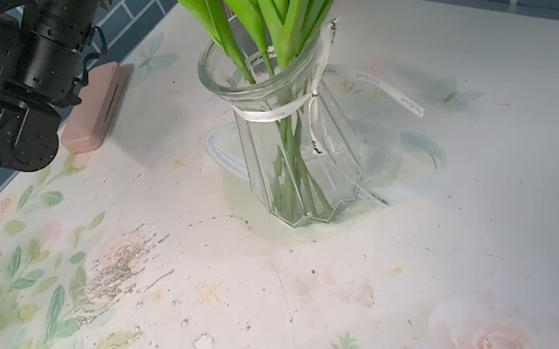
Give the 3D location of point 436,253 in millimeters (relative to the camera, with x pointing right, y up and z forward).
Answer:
(129, -64, 376)

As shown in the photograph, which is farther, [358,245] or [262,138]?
[358,245]

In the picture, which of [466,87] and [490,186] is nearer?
[490,186]

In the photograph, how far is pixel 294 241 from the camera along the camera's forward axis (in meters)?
0.417

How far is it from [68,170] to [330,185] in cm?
43.2

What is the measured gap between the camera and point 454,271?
364 millimetres

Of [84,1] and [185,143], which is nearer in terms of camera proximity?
[84,1]

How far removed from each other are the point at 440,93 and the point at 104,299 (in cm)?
42.8

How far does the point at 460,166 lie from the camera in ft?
1.361

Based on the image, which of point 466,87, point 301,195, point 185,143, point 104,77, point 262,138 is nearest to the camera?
point 262,138

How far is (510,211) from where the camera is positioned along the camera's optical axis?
380mm

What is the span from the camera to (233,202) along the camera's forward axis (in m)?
0.465

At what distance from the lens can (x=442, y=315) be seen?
0.347m

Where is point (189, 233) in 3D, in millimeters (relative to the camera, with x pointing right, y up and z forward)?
(-108, -65, 458)

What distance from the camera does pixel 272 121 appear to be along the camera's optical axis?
0.319m

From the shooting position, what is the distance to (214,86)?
0.297m

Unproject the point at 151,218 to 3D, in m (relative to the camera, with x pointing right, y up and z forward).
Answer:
(-0.163, -0.052, 0.486)

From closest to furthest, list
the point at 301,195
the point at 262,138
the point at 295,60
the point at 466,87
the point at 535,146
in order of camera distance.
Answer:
the point at 295,60
the point at 262,138
the point at 301,195
the point at 535,146
the point at 466,87

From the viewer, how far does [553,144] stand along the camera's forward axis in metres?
0.404

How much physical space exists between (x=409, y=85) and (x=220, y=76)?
252 mm

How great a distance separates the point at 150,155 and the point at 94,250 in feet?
0.472

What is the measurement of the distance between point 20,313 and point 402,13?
601mm

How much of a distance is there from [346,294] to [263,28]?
0.735 ft
